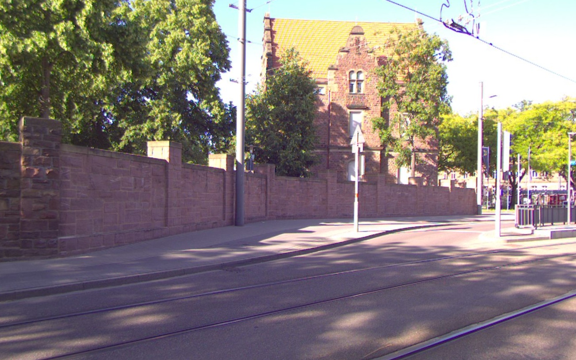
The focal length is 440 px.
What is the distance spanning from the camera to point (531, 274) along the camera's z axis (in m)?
8.97

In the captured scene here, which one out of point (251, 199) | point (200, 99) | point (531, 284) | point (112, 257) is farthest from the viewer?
point (200, 99)

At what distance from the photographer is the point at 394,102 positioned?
40.4 meters

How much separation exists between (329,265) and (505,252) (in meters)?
5.84

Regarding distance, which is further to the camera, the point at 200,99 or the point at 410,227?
the point at 200,99

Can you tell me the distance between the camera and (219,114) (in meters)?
32.0

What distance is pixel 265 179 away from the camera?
69.2 feet

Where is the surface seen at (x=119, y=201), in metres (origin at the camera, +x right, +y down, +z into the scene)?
(-4.25, 0.53, 10.62)

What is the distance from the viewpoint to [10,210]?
8.17 metres

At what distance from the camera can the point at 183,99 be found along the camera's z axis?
3257 cm

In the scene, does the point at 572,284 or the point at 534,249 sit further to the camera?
the point at 534,249

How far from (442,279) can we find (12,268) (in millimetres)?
7606

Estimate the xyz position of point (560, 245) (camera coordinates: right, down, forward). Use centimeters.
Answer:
(840, 197, 1444)

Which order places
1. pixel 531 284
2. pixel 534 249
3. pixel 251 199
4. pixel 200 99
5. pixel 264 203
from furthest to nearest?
pixel 200 99 > pixel 264 203 > pixel 251 199 > pixel 534 249 > pixel 531 284

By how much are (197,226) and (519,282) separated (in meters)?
9.36

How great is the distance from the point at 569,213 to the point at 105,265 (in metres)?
25.3

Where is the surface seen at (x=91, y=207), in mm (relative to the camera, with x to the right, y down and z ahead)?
(-4533, 612, 9621)

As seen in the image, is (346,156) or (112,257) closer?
(112,257)

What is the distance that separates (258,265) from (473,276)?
409 cm

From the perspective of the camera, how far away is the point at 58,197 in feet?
28.7

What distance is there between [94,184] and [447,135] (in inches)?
2335

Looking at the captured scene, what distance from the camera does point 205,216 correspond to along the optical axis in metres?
15.1

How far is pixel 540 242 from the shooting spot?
1522 centimetres
